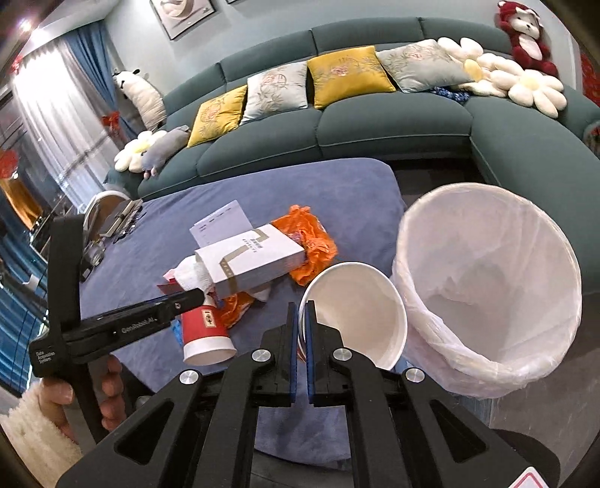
Report the depth value at the surface at (472, 371). (in meters) Just the number.
=> 0.124
Relative to the camera, is the surface at (168, 115) farther off than the surface at (293, 128)?
=> yes
I'm trying to figure out if the surface at (479, 115) or the surface at (207, 292) is closer to the camera. Which?
=> surface at (207, 292)
Estimate the true distance between the surface at (168, 115) and the surface at (207, 292). (in meters) Just the number.
=> 2.128
